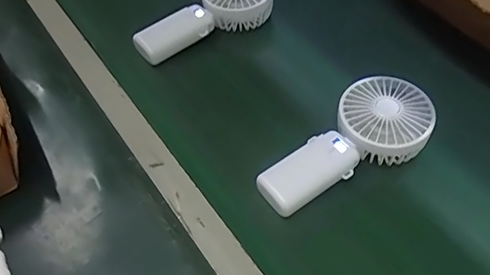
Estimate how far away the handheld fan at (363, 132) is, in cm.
44.2
